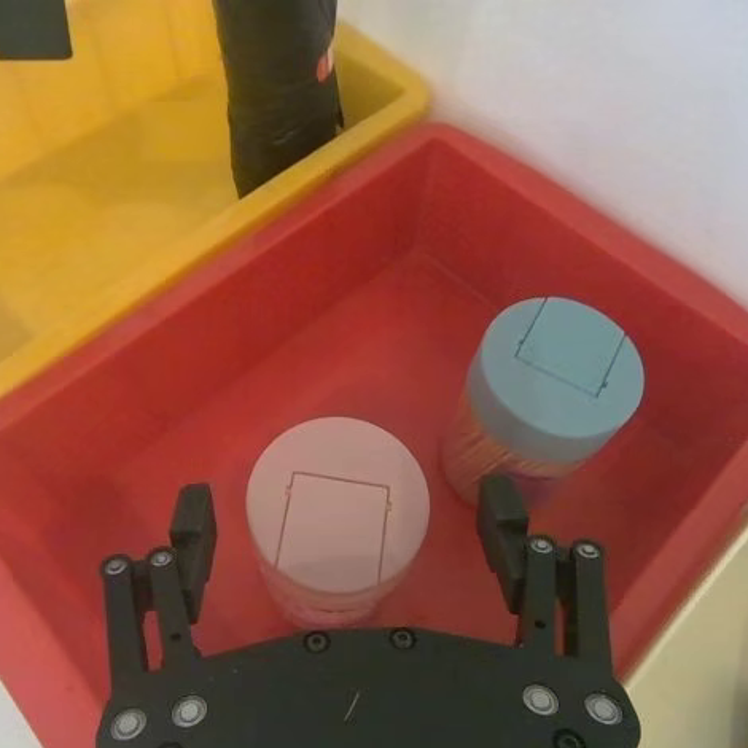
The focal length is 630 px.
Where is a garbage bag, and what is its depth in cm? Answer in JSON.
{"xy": [274, 80], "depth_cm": 23.8}
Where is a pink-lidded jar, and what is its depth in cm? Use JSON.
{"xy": [335, 511], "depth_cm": 16.4}
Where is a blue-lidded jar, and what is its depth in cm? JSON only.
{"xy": [556, 374], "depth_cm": 18.6}
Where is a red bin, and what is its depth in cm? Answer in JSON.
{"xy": [97, 428], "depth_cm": 22.8}
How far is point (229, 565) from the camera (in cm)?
24.0
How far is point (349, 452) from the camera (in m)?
0.172
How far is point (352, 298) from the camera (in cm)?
29.9
